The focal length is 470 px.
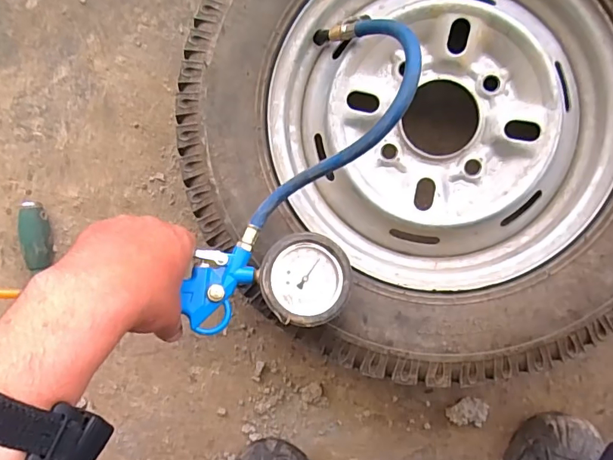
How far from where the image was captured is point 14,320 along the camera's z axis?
0.897ft

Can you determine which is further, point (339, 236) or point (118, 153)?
point (118, 153)

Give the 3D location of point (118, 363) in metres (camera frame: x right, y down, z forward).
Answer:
(-0.246, 0.175, 0.619)

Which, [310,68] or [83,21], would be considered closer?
[310,68]

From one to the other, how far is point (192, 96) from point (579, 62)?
0.37 m

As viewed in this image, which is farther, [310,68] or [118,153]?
[118,153]

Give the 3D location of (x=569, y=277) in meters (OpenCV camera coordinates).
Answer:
(0.238, 0.043, 0.428)

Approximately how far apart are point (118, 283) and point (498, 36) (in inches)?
15.37

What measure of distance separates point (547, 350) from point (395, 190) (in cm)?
20.6

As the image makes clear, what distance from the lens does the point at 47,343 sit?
26.9 cm

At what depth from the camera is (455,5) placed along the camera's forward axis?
16.88 inches

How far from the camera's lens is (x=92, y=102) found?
59.4cm

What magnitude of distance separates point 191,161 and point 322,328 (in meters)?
0.21

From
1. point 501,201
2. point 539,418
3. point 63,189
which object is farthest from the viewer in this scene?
point 63,189

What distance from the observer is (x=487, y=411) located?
559 mm

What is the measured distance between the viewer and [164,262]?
1.116 feet

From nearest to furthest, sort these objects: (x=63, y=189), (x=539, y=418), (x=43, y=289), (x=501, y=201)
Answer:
1. (x=43, y=289)
2. (x=501, y=201)
3. (x=539, y=418)
4. (x=63, y=189)

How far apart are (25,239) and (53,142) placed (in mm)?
129

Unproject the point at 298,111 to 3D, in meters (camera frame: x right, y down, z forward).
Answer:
(-0.008, -0.123, 0.487)

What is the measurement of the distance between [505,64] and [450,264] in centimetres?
19.8

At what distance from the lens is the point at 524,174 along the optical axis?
0.44 m

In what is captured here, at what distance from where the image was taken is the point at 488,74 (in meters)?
0.45

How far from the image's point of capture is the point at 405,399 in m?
0.58
